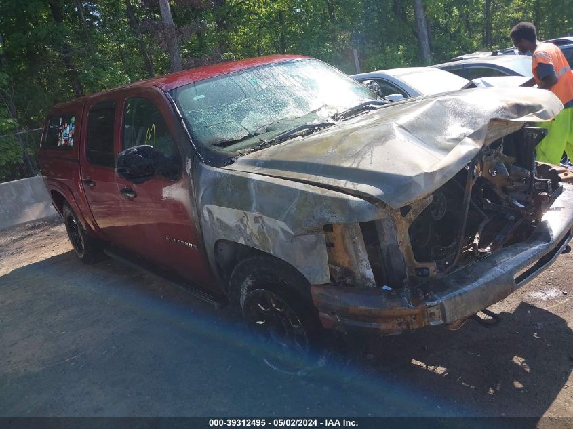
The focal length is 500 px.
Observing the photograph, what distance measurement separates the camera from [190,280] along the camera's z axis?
410 cm

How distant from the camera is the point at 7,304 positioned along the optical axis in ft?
18.2

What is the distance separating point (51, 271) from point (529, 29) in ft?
20.4

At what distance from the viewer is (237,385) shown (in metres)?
3.37

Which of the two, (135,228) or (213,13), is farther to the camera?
(213,13)

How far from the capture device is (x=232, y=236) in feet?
10.5

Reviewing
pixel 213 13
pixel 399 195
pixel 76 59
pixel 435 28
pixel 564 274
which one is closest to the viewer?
pixel 399 195

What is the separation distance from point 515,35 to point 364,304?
390 cm

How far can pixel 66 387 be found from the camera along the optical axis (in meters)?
3.72

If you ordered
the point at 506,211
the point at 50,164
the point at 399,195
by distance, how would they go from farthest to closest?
1. the point at 50,164
2. the point at 506,211
3. the point at 399,195

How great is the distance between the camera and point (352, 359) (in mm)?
3086

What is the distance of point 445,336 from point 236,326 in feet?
5.44

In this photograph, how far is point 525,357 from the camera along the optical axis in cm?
319

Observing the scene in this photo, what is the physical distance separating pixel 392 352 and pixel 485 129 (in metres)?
1.59

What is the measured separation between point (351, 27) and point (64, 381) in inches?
746

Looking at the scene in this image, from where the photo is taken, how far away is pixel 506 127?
3.22 meters

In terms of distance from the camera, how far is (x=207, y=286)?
12.8ft

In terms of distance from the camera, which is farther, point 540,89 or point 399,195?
point 540,89

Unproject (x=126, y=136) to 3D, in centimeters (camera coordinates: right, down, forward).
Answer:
(-136, -66, 425)

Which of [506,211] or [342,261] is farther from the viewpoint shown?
[506,211]

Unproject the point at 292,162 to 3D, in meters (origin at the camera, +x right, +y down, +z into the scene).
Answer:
(0.04, -0.31, 2.99)

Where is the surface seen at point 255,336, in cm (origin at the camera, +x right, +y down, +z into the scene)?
(-21, 83, 340)

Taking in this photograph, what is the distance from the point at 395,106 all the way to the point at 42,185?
8179mm
